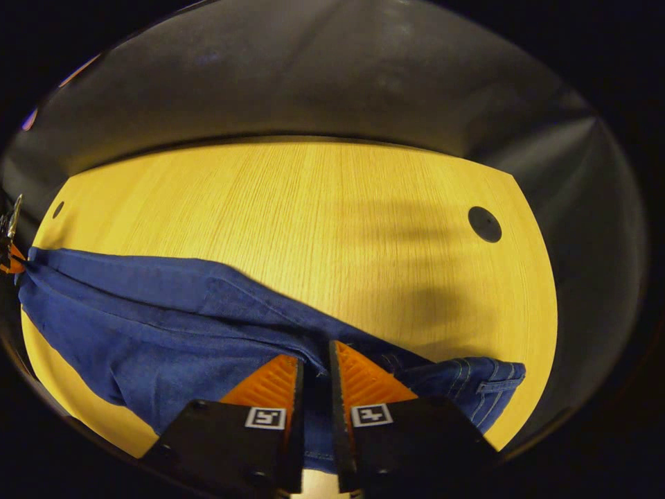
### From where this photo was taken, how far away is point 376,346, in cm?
15.7

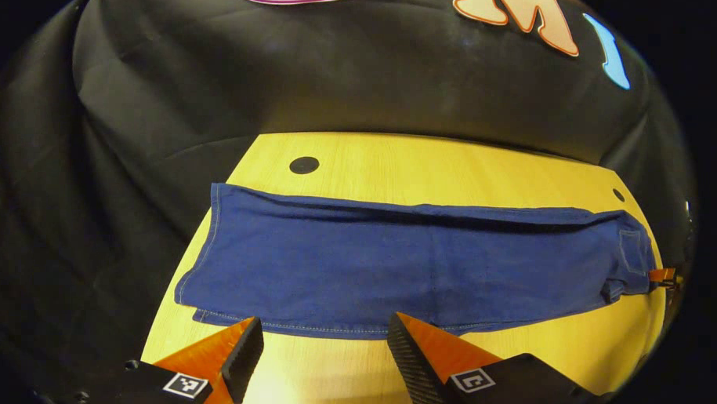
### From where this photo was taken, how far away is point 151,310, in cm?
47.7

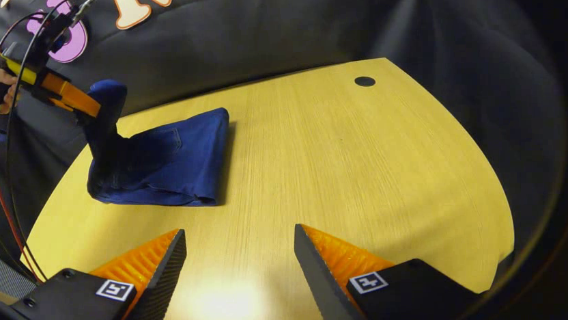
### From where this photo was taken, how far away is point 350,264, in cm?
10.6

